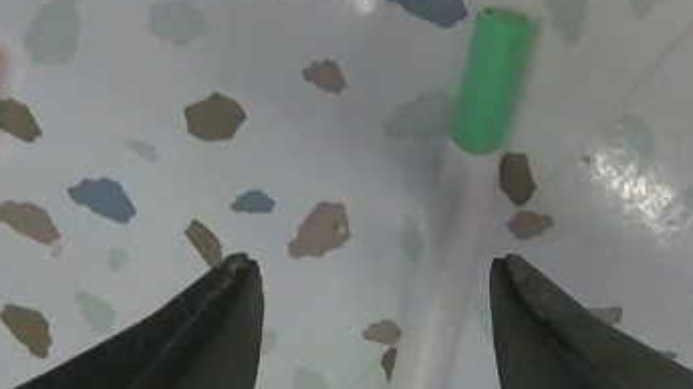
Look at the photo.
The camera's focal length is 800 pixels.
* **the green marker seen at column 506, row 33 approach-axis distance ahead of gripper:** 0.048 metres
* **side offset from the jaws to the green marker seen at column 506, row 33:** Right 0.028 metres
